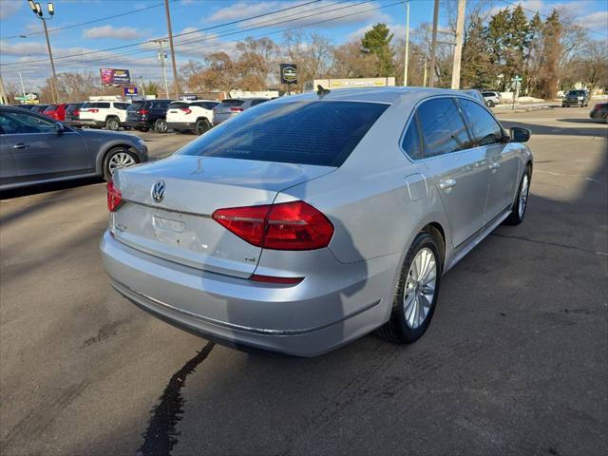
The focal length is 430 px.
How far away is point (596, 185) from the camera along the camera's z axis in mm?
7820

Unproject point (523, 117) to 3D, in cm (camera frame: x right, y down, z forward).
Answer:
(1582, -796, 3086)

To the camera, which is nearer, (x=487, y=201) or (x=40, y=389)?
(x=40, y=389)

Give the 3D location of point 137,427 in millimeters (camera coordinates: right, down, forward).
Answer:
(-872, 1040, 2242)

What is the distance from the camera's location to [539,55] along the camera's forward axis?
227ft

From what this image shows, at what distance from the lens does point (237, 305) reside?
80.7 inches

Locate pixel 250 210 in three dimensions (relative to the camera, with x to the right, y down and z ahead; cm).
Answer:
(-25, -8, 202)

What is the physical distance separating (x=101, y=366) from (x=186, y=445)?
3.24ft

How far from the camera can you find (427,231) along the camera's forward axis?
9.37 feet

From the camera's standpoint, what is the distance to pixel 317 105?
3145 mm

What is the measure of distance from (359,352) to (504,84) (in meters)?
83.9

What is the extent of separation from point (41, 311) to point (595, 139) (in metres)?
18.1

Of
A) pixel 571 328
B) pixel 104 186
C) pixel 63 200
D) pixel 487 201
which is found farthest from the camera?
pixel 104 186

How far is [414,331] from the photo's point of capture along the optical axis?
288 cm

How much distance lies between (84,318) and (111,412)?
1248mm

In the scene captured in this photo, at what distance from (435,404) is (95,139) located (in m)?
7.92

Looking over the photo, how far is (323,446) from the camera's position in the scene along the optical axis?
2.08 meters

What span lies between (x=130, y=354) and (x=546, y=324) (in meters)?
2.95

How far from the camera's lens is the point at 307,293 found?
6.62 feet

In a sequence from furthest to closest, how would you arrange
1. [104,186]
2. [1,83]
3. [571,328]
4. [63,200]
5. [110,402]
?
[1,83]
[104,186]
[63,200]
[571,328]
[110,402]

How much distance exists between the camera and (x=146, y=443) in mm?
2133

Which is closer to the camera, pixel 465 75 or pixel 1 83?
pixel 1 83

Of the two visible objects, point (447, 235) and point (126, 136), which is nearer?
point (447, 235)
